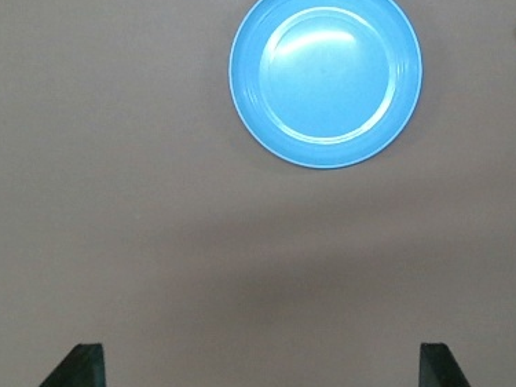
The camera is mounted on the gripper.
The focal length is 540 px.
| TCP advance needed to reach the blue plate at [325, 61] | 0.411 meters |
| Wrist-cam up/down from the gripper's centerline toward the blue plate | Up |
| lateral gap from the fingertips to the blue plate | 0.039 meters to the right |
